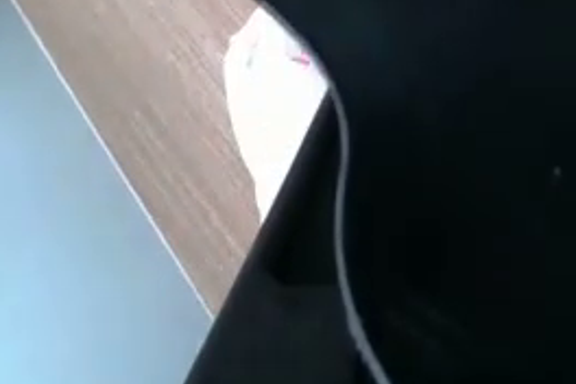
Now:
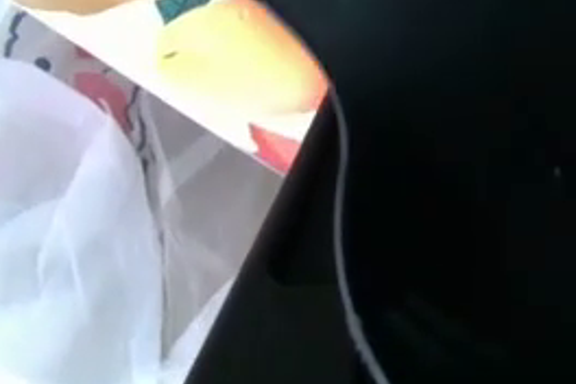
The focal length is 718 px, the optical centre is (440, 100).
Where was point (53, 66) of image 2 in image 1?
hidden
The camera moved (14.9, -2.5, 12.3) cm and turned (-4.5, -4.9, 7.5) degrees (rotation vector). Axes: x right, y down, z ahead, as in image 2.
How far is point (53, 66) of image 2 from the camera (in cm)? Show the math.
In image 1: hidden, so can't triangulate
Depth by eye ≈ 26.0 cm
